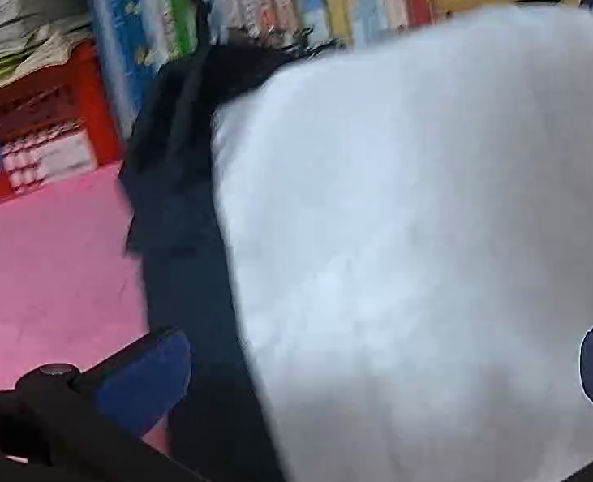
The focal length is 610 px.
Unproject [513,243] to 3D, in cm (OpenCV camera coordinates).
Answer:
(10.8, 0.2, 29.0)

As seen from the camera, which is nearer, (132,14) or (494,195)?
(494,195)

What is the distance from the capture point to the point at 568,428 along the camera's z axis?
0.637 feet

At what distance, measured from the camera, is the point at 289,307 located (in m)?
0.269

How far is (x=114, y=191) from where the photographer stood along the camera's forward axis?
1.733ft

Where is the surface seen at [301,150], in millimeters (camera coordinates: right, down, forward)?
(2, -43, 285)

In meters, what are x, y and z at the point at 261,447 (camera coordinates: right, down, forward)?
(-0.015, 0.079, 0.222)

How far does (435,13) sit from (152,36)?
292 mm

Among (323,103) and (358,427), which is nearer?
(358,427)

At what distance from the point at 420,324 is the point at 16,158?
476 millimetres

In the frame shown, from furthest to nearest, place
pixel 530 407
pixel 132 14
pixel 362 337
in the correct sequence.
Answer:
1. pixel 132 14
2. pixel 362 337
3. pixel 530 407

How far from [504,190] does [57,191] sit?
436 mm

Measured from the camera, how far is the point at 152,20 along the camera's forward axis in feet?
1.813

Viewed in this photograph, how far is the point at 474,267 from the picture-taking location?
283mm

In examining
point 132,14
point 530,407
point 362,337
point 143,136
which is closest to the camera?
point 530,407

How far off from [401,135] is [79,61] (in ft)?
1.217

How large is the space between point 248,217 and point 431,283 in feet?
0.298

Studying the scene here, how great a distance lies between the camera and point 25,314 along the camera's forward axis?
38.3cm

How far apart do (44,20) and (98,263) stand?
0.260 metres

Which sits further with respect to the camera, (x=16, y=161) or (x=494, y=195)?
(x=16, y=161)

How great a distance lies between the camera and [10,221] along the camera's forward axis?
0.530m

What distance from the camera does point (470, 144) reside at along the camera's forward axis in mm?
305

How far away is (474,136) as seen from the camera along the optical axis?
306 mm
